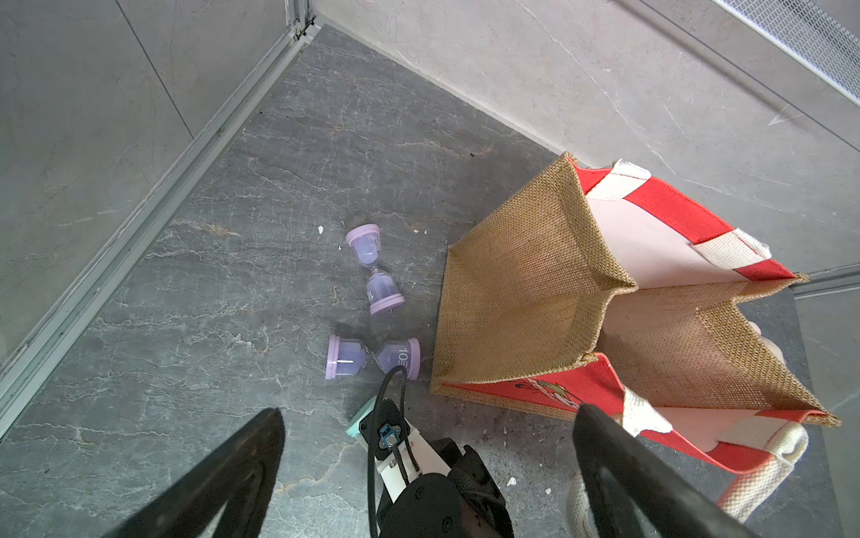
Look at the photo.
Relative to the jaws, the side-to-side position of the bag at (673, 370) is 0.244 meters right.
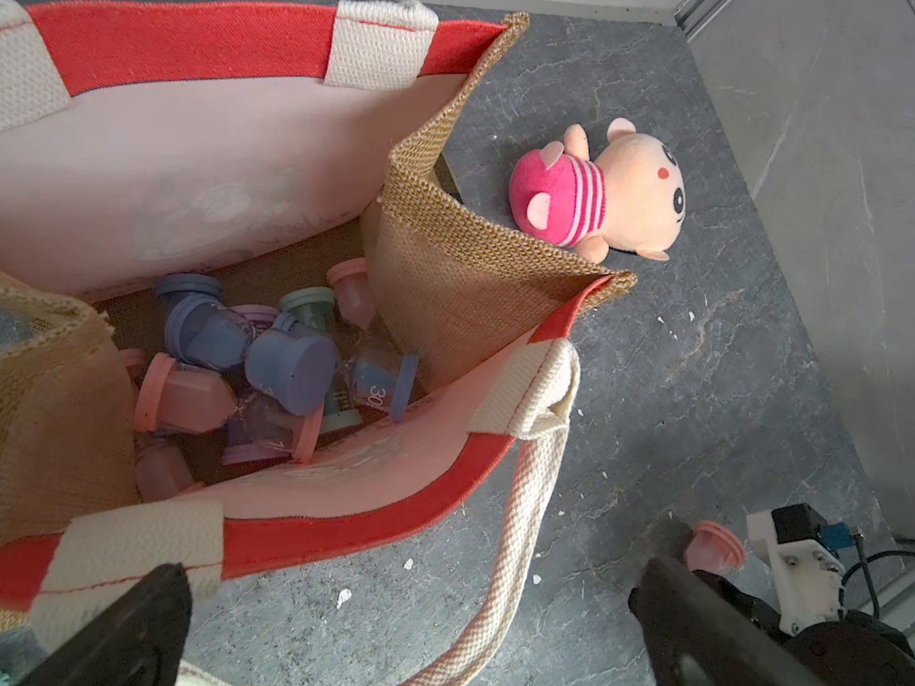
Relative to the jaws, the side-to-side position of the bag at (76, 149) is 0.120 meters left.
